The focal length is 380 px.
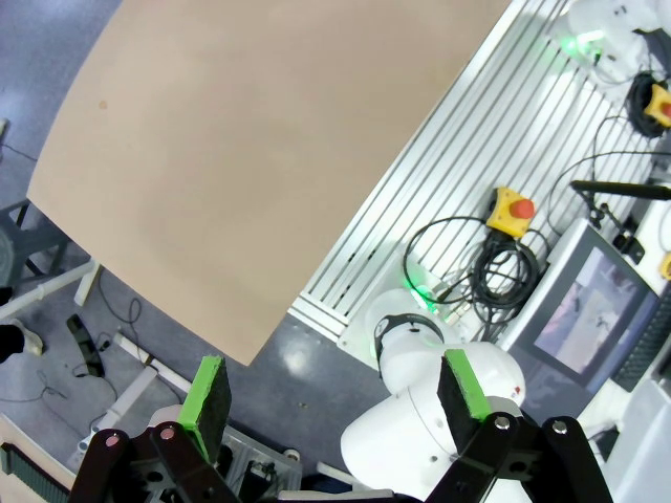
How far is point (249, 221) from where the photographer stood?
613 mm

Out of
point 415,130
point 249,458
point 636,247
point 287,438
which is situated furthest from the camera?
point 287,438

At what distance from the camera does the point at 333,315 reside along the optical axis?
797 mm

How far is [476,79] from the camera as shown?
2.190 feet

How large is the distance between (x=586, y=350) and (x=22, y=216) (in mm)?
2246

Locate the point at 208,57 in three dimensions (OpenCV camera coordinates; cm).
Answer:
(-20.8, -33.8, 54.9)

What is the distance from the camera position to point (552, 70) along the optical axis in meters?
0.65

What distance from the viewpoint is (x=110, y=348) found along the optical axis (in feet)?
5.46

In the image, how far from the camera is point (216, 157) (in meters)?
0.59

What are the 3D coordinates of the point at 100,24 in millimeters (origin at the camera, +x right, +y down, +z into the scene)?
(-1093, -1107, 1297)

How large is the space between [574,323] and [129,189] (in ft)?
3.10

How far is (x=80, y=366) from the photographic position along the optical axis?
66.81 inches

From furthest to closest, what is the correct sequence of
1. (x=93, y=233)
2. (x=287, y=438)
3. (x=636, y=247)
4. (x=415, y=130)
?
(x=287, y=438)
(x=636, y=247)
(x=93, y=233)
(x=415, y=130)

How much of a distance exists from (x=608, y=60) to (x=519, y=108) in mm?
270

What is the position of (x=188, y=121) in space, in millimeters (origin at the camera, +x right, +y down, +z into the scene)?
(-242, -232, 576)

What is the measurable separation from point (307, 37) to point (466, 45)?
0.26 metres

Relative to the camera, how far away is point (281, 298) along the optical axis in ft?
2.10

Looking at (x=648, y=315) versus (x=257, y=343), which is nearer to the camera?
(x=257, y=343)

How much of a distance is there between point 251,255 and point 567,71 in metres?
0.77

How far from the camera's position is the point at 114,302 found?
1610 mm

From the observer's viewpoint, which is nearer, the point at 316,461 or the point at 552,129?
the point at 552,129

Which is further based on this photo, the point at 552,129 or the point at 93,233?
the point at 552,129

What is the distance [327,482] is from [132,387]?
1.06 metres
